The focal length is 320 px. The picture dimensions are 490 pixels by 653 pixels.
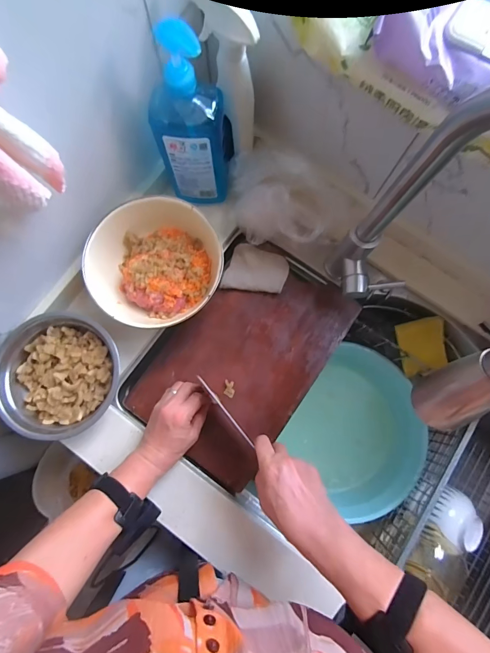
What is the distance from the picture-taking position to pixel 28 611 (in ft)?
0.945

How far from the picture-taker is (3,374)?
0.484 m

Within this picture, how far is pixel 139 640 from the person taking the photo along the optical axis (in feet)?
0.772

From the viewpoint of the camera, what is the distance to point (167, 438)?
1.478ft

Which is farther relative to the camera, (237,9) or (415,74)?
(237,9)

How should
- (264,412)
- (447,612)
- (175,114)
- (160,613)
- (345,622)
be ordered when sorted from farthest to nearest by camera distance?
(264,412), (175,114), (345,622), (447,612), (160,613)

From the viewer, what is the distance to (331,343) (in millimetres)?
548

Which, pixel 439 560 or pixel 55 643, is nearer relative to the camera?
pixel 55 643

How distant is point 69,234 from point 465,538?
0.796 m

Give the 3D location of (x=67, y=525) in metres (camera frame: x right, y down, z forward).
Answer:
(-0.195, 0.219, 0.357)

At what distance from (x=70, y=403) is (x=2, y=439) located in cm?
30.1

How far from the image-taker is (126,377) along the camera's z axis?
531mm

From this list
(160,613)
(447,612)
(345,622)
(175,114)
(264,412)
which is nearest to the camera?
(160,613)

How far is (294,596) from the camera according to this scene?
0.453 m

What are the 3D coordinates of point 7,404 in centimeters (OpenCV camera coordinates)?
(-34.5, 11.4, 47.3)

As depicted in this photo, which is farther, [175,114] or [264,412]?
[264,412]

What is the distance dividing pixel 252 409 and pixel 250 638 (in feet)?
0.942

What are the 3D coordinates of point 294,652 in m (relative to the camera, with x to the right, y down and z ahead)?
(0.040, 0.262, 0.261)

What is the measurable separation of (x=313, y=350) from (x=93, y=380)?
13.97 inches

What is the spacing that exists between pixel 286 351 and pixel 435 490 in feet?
1.108

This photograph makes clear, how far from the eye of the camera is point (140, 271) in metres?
0.481

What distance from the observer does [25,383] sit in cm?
50.0

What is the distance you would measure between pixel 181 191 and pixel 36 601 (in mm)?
542
